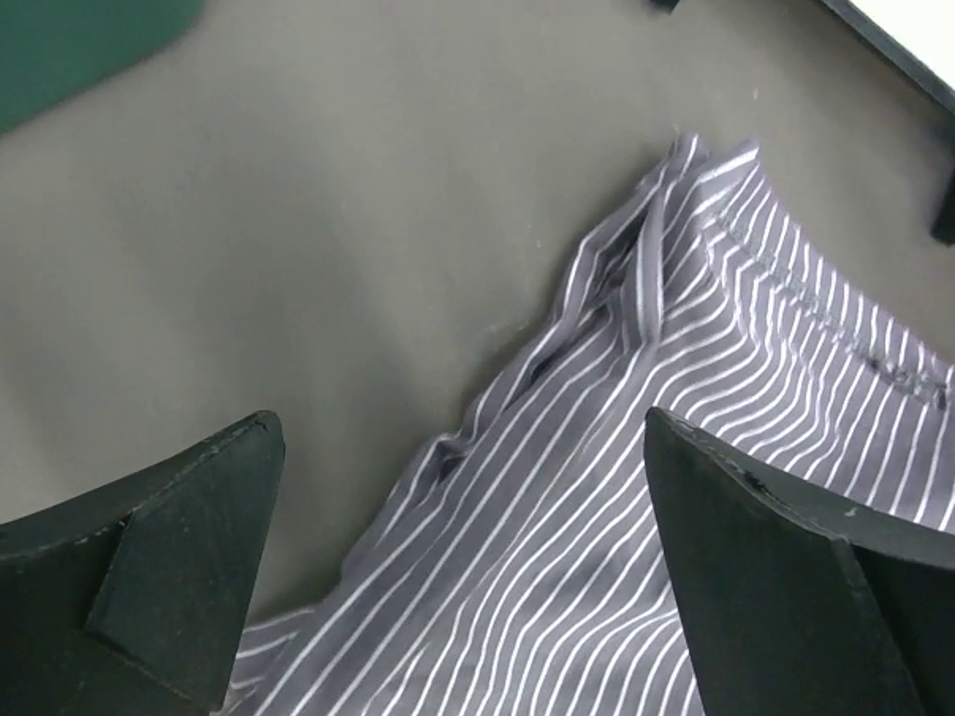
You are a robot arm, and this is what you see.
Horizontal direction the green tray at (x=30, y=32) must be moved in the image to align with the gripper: right.
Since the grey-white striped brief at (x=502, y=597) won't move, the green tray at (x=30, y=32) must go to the right in the image to meet it.
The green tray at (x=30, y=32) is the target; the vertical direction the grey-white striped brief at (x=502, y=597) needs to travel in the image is up.
